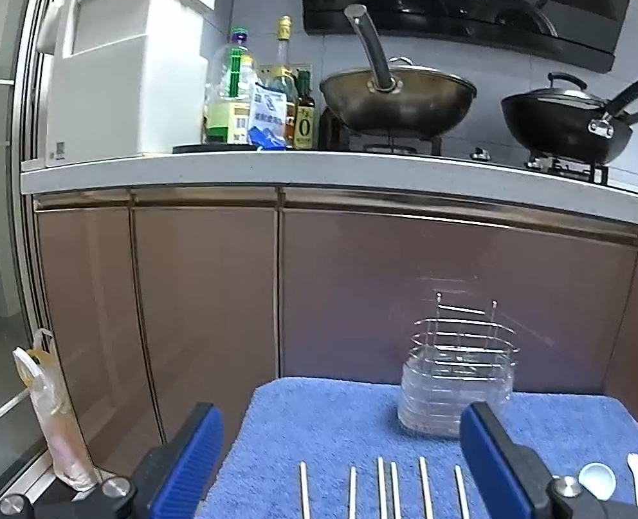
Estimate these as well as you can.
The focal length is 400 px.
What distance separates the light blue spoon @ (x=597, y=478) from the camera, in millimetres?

323mm from the camera.

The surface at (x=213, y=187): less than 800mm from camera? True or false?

true

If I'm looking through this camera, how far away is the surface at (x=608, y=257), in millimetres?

Its depth is about 492mm.

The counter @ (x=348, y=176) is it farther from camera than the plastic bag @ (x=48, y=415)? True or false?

false

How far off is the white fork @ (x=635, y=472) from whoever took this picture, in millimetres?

The white fork @ (x=635, y=472) sits about 330mm away.

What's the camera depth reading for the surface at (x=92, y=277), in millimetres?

It's about 655mm away.

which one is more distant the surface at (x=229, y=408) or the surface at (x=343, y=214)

The surface at (x=229, y=408) is farther.

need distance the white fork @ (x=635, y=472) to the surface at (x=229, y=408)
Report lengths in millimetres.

Best guess: 664mm.

